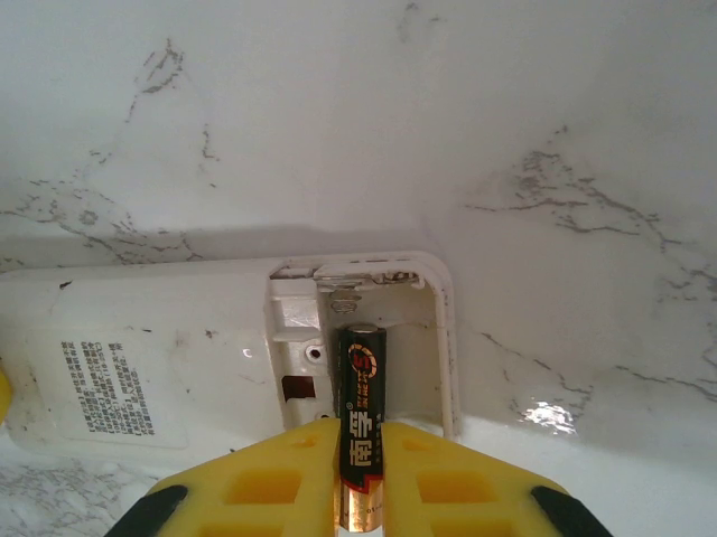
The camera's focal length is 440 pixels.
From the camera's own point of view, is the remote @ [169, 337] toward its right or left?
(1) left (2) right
1
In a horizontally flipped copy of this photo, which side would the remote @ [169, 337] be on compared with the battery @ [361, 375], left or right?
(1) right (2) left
1
